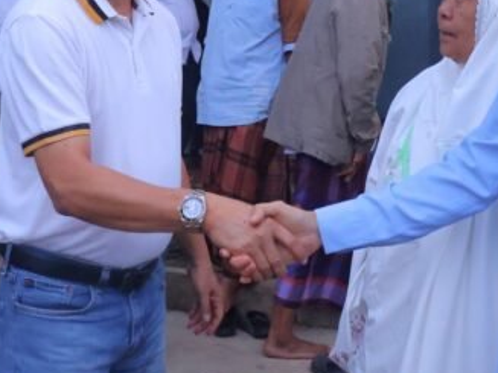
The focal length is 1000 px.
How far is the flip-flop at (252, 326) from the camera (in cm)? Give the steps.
Edges: (238, 324), (270, 324)
True size ≈ 15.6 cm
Apparent size = 270 - 238 = 32 px
Depth = focal length * true size / apparent size = 1000 * 15.6 / 32 = 487.5 cm
